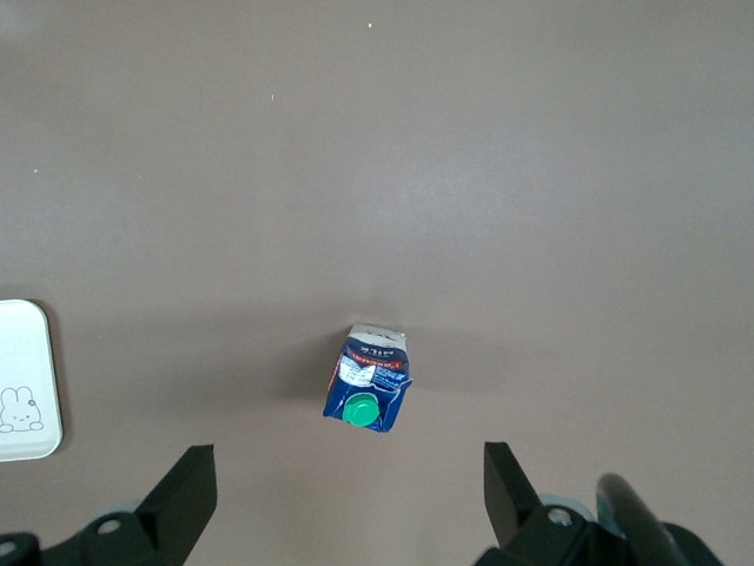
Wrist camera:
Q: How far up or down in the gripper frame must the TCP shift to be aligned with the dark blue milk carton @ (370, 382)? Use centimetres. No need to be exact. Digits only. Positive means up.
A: -6
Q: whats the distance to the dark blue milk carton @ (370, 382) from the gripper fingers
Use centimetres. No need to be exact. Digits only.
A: 26
